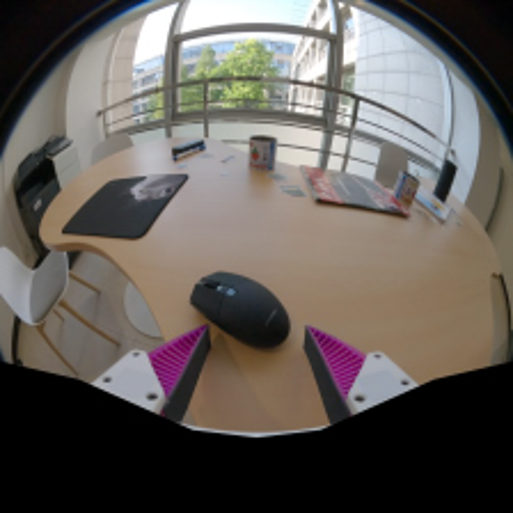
| more distant: the black mouse at 239,305 or the magazine at 349,188 | The magazine. |
| breadth of the black mouse at 239,305 | 57 mm. |
